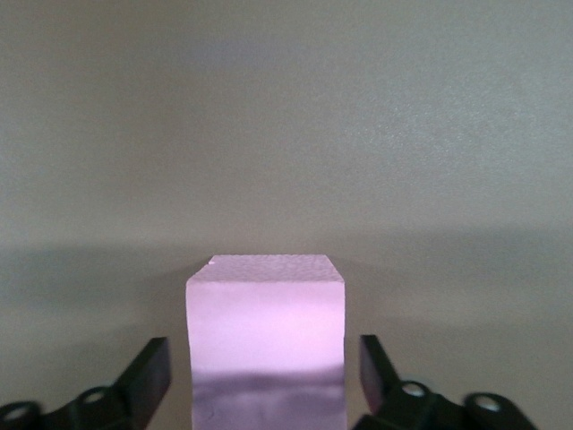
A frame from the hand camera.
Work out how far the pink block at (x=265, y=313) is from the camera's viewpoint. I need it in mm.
120
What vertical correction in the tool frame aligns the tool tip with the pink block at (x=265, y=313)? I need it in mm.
31 up
